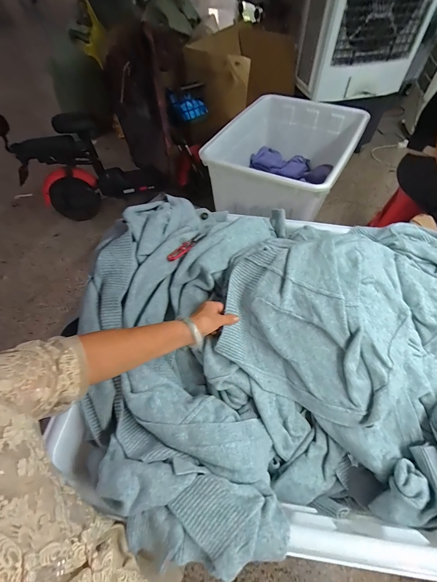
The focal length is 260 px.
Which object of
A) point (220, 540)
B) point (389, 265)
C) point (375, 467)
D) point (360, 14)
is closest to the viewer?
point (220, 540)

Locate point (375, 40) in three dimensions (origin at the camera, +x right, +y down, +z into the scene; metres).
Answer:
(1.055, -1.685, 1.767)

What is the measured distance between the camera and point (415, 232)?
0.743m

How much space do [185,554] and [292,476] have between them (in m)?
0.272

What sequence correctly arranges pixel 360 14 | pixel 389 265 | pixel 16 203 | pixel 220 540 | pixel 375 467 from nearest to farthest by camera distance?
pixel 220 540 → pixel 375 467 → pixel 389 265 → pixel 360 14 → pixel 16 203

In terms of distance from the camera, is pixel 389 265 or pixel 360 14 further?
pixel 360 14

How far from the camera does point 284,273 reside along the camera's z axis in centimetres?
56.5

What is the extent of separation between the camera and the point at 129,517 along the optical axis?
397 mm

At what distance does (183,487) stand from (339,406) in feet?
1.155

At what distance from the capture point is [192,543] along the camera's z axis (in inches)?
15.24

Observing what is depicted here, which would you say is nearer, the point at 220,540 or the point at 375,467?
the point at 220,540

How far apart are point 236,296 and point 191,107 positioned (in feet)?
5.254

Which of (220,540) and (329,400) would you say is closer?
(220,540)

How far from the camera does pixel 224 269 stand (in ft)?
2.042

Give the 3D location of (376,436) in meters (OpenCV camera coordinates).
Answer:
(0.332, 0.306, 0.553)

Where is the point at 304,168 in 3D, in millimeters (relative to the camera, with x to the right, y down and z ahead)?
(662, -945, 2016)

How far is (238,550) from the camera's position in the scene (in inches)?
14.72

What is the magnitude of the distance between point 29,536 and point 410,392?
67.3 centimetres

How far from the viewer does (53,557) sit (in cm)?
22.6

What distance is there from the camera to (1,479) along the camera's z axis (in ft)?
0.751

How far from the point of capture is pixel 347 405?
1.830ft

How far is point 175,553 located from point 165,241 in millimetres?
567

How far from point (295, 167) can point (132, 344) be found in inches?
79.37
